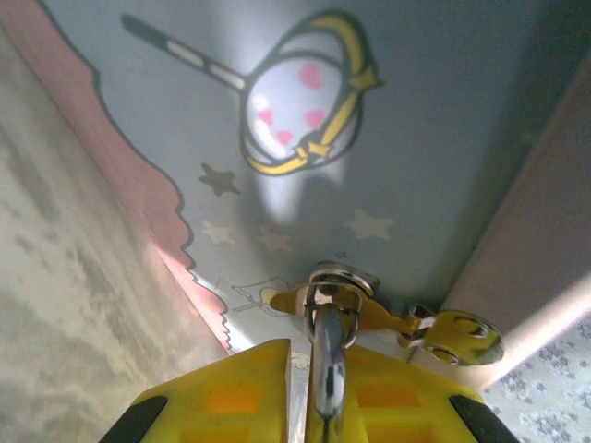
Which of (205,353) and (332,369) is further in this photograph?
(205,353)

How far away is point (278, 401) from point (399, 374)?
0.02 m

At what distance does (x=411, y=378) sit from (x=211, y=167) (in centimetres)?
5.3

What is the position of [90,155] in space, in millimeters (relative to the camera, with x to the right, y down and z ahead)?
(-35, -11, 61)

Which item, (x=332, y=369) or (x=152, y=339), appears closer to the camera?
(x=332, y=369)

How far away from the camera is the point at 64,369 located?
64 mm

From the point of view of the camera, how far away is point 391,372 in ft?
0.23

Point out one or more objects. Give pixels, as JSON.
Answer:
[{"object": "ring", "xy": [343, 277]}]

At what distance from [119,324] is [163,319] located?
0.052ft

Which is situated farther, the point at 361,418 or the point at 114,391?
the point at 114,391

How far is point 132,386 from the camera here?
84 mm

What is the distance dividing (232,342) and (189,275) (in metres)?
0.04

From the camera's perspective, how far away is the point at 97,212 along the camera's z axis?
0.06 meters

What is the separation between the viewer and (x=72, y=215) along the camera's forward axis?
5.8 centimetres

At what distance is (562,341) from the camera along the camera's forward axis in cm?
63.2

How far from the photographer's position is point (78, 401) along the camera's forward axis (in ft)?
0.23

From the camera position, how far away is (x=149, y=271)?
0.267 ft

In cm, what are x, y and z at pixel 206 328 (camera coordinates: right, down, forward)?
(-3.0, 3.4, 11.6)
